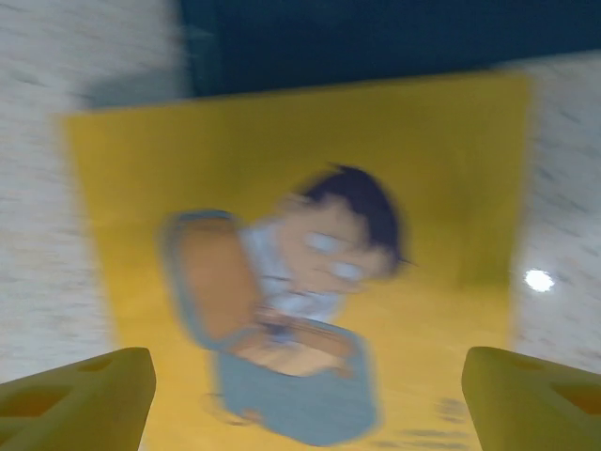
The estimated depth of the book at 300,235 from the camera is 4.7 inches.
Pixel 90,407 is at a depth of 2.7 inches.
Of pixel 397,365 and pixel 315,44, the camera is farther from pixel 397,365.
The depth offset of pixel 262,407 relative to pixel 423,181 is 1.4 inches.
The distance of the book at 300,235 from pixel 423,181 is about 1.6 inches.
